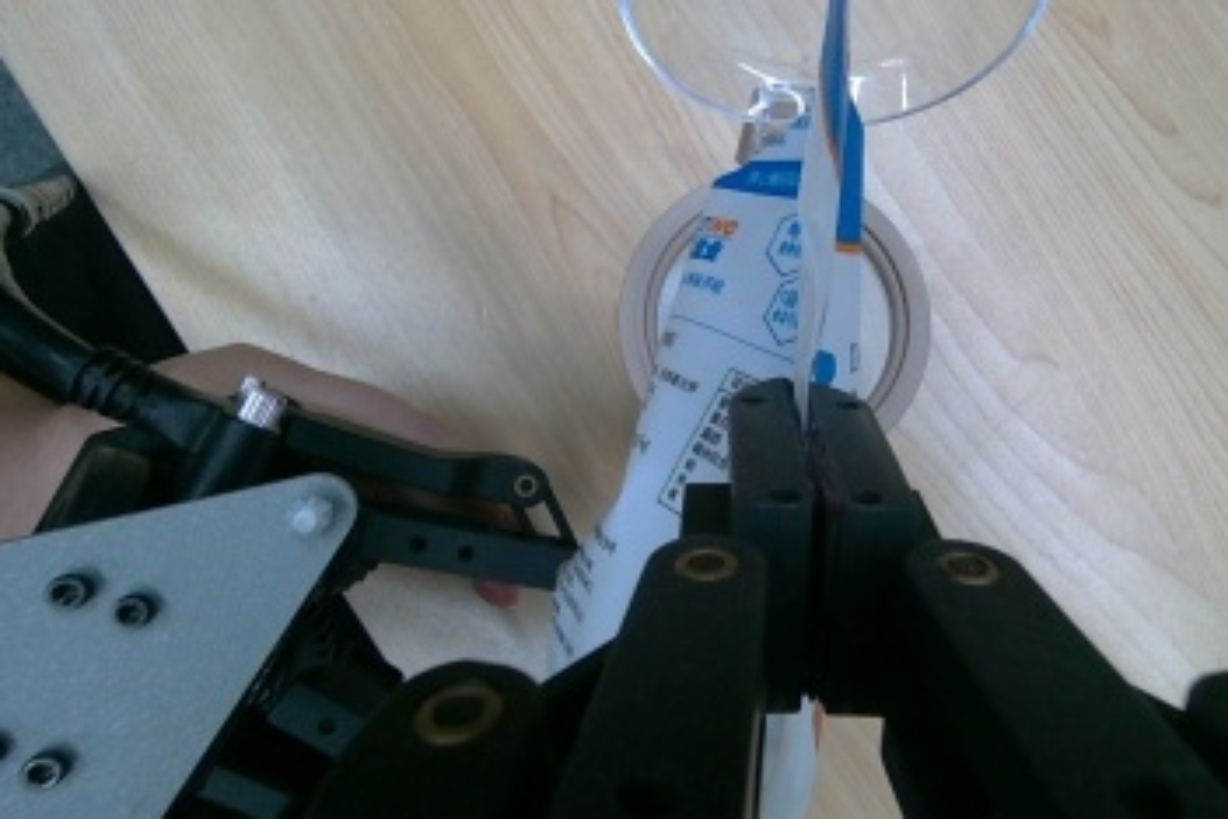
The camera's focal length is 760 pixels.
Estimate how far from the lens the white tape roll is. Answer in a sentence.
The depth is 7.6 inches.

